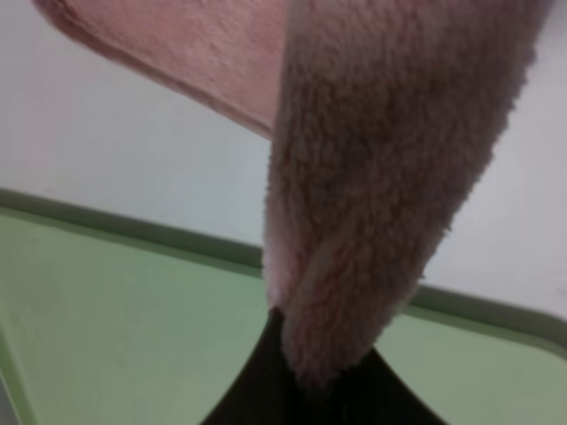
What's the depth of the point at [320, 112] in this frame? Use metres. 0.14 m
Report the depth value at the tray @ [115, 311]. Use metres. 0.33 m
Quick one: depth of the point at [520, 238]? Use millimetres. 219 mm
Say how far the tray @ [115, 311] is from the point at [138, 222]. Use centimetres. 7 cm
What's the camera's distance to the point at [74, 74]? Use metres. 0.26 m
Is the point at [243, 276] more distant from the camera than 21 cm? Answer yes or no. yes
